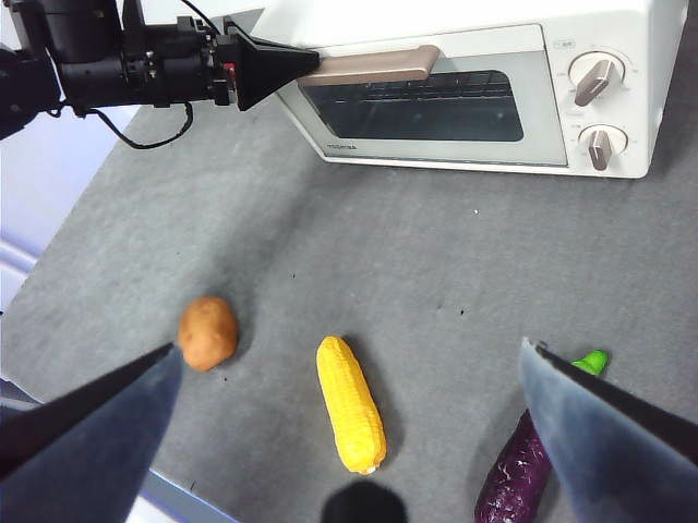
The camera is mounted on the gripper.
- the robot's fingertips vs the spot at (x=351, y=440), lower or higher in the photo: higher
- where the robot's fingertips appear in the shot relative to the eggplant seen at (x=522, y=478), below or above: above
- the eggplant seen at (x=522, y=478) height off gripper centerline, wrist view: down 20.4 cm
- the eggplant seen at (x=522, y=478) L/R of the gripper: right
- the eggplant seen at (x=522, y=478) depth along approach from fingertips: 15.9 cm
